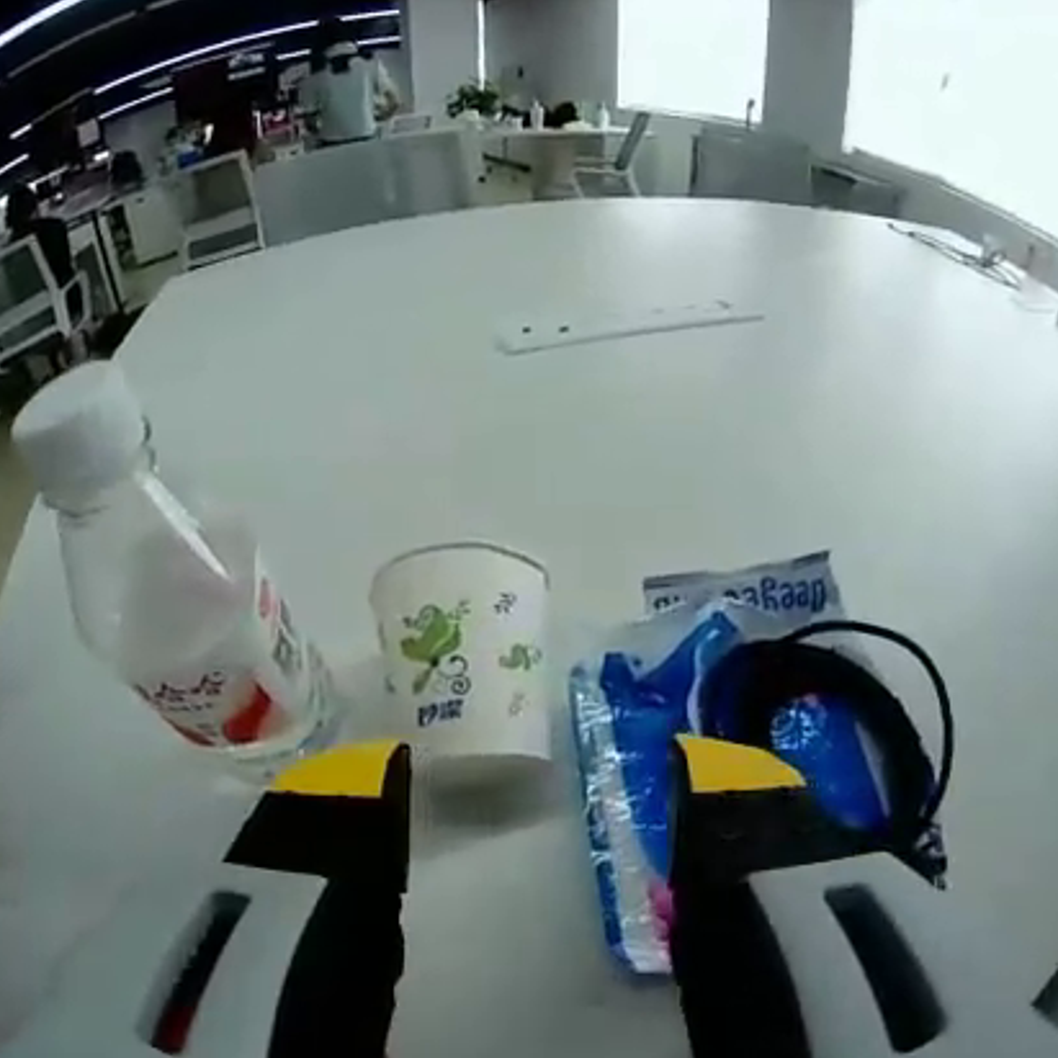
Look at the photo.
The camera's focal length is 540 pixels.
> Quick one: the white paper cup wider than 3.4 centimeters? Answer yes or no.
yes
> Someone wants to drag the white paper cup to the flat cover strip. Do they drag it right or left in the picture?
right
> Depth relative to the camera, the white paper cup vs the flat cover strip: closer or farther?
closer
